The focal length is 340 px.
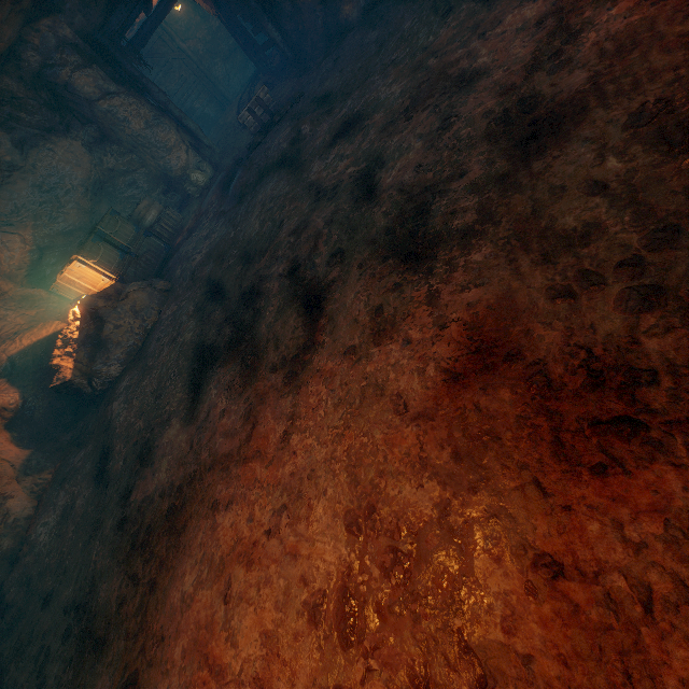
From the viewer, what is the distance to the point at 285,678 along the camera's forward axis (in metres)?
2.25

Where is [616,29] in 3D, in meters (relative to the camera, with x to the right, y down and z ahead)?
(2.57, -2.98, 3.26)

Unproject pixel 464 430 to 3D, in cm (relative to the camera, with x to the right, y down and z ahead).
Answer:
(81, 58, 232)

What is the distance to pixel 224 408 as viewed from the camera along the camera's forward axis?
14.5 ft

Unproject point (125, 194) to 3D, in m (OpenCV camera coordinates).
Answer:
(-7.63, -5.23, 11.99)

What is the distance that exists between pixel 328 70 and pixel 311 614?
1116 centimetres

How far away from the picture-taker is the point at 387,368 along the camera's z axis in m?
2.96

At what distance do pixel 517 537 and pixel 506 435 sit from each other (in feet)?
1.82

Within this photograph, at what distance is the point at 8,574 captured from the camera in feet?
19.6

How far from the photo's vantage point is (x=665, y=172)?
2.22 m

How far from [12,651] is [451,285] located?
7698 millimetres

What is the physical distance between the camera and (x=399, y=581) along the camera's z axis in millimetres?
2127

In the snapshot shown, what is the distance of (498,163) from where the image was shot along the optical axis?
10.9ft

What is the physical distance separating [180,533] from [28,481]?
5603mm

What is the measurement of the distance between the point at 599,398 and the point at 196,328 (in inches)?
237

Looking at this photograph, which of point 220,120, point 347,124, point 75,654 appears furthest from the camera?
point 220,120

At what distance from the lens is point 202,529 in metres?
3.52

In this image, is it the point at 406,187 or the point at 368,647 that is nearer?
the point at 368,647

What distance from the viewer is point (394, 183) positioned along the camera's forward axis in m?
4.35

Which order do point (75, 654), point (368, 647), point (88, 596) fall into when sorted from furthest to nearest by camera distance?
point (88, 596), point (75, 654), point (368, 647)

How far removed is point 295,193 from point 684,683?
686 centimetres

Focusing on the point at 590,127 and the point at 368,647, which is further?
the point at 590,127

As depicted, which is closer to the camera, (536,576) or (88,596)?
(536,576)
